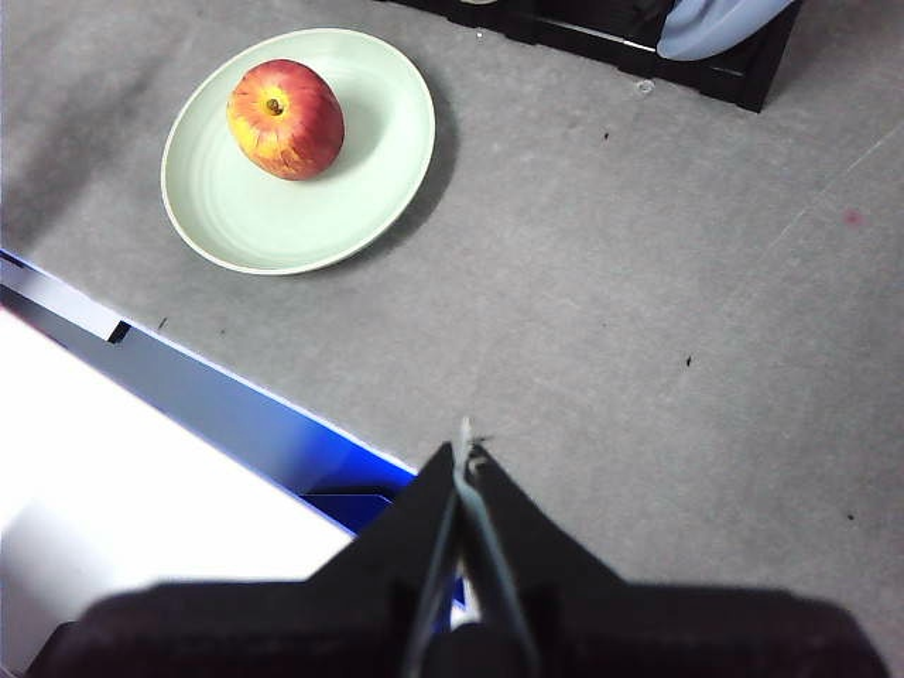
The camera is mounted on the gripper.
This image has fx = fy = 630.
Estimate the green plate's real width, not how big it looks in the image. Don't use digits. One hundred ninety-nine millimetres.
How far is the apple located at [286, 119] located from the green plate located at [355, 157]? Don't use digits. Sixty-six millimetres.
